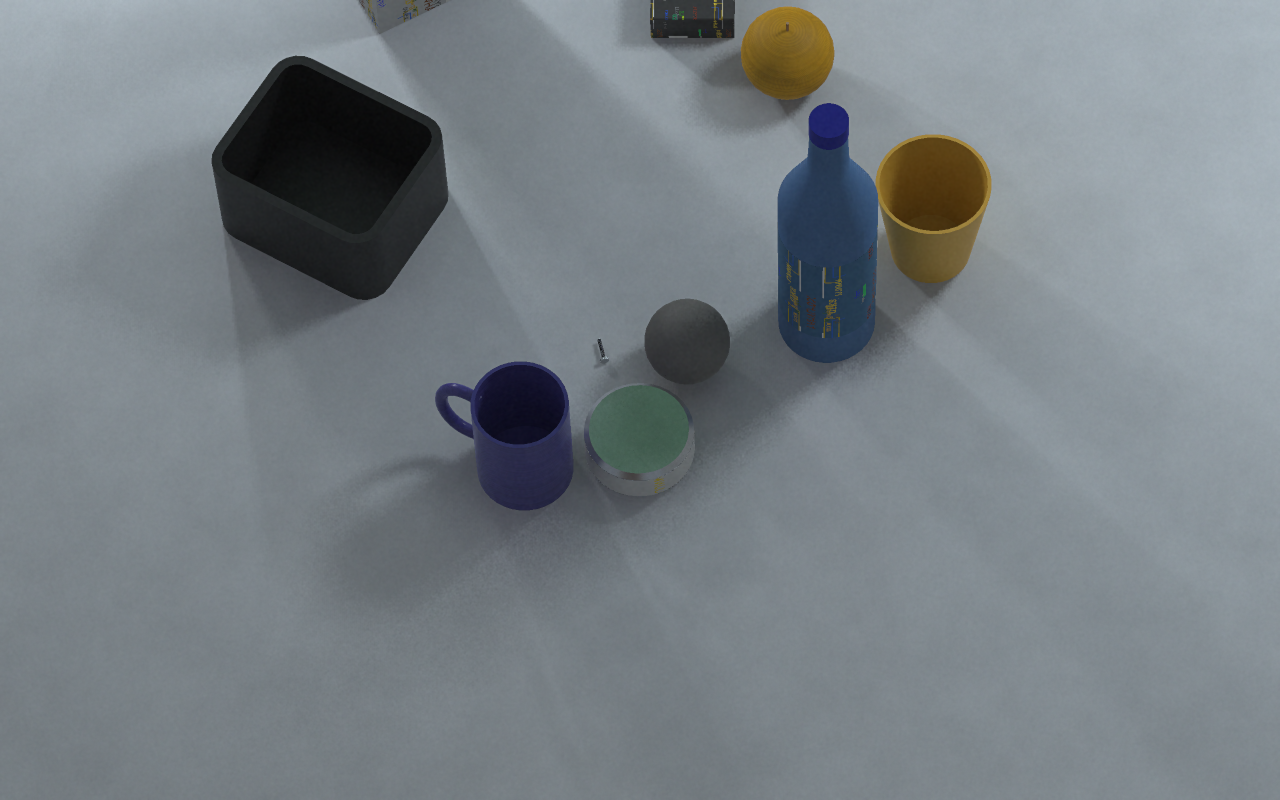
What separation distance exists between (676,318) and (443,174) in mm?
234

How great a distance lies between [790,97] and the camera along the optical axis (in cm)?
434.9

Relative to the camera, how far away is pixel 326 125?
14.327ft

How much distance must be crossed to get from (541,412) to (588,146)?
261mm

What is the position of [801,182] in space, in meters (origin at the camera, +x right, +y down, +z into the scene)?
(0.121, -0.162, 4.080)

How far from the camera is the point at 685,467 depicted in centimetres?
420.4

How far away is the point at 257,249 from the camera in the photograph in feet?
14.185

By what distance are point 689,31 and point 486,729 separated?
0.631 m

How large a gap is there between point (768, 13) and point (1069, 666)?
1.951ft

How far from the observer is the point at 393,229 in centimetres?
425.0

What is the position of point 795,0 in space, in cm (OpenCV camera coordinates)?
(12.6, -32.3, 442.2)

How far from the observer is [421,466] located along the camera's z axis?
422.8 cm

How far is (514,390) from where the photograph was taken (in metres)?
4.186

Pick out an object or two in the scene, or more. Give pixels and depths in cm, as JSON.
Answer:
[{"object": "can", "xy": [639, 439], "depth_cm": 419.5}, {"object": "ball", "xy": [687, 341], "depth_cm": 420.3}]

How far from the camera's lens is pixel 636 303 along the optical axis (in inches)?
168.99
